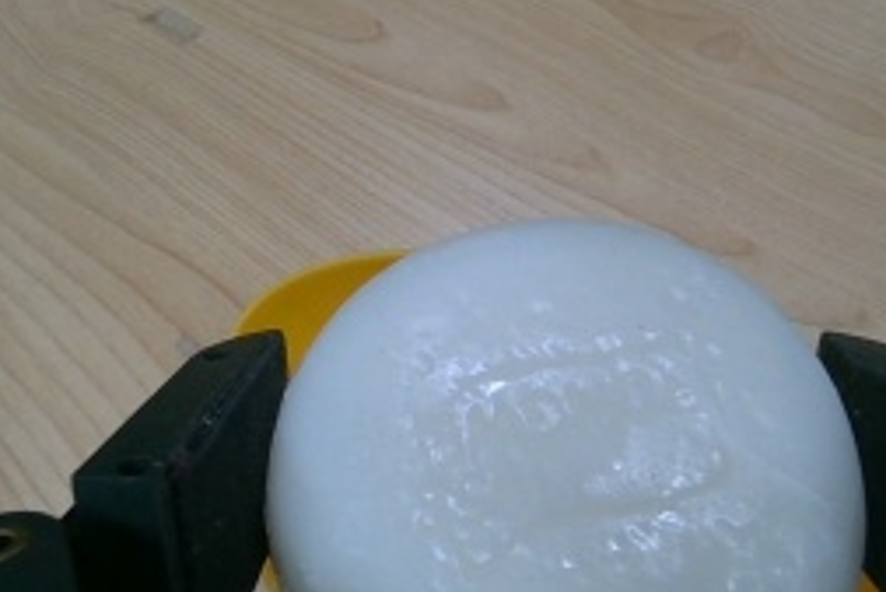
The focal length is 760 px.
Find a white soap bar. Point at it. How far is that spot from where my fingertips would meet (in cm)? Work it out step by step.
Where the fingertips would meet: at (545, 397), depth ≈ 11.2 cm
White soap bar: at (565, 481), depth ≈ 7.5 cm
Ahead = object depth - fingertip depth = 7.5 - 11.2 = -3.7 cm
Right of the fingertips ≈ -0.1 cm
Down from the fingertips ≈ 0.6 cm
Total distance = √(ahead² + right² + down²) = √((-3.7)² + (-0.1)² + 0.6²) = 3.7 cm
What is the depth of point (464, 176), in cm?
21.6
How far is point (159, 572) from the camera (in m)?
0.07
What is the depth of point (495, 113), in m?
0.23
